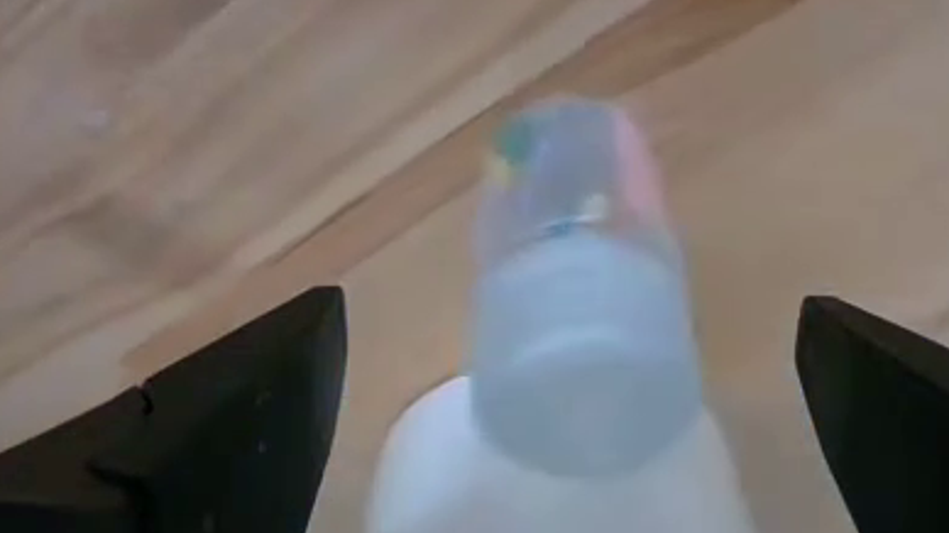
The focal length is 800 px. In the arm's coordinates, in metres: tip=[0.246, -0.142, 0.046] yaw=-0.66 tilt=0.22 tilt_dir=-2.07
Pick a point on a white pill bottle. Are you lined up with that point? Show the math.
White pill bottle: at (566, 460)
Where the gripper would land: (585, 335)
Error right in the picture ≈ -0.002 m
Error up in the picture ≈ -0.020 m
Picture right, in the arm's axes = (cos(yaw), sin(yaw)) = (cos(-0.66), sin(-0.66)) = (0.790, -0.613)
Picture up, in the arm's axes = (-sin(yaw), cos(yaw)) = (0.613, 0.790)
Move = error right × picture right + error up × picture up = -0.002 × (0.790, -0.613) + (-0.020) × (0.613, 0.790) = (-0.014, -0.015) m
Target = tip + move = (0.246, -0.142) + (-0.014, -0.015) = (0.232, -0.157) m
Distance to move = √((-0.014)² + (-0.015)²) = 0.021 m
Lined up (within 0.02 m)? 0.021 ≥ 0.02, so no
